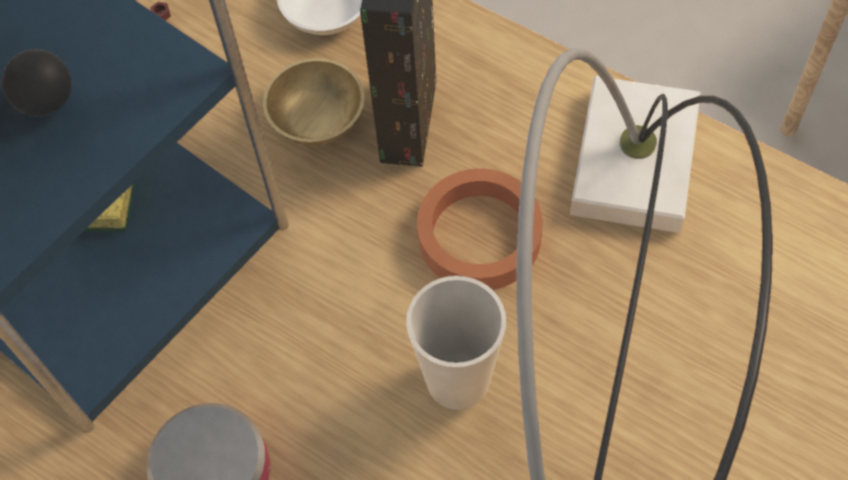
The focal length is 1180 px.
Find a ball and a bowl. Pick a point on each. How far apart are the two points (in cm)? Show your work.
Ball: pixel (36, 82), depth: about 73.6 cm
Bowl: pixel (313, 101), depth: about 102.2 cm
Gap across the image: about 14.8 cm
Depth gap = 102.2 - 73.6 = 28.6 cm
Total distance = sqrt(gap across the image^2 + depth gap^2) = sqrt(14.8^2 + 28.6^2) = 32.2 cm
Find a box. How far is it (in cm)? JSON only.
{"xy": [400, 75], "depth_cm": 88.0}
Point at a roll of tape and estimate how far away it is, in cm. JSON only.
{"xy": [462, 190], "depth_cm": 96.3}
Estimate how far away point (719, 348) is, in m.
0.90
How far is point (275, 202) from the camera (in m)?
0.93
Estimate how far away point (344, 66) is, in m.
1.01
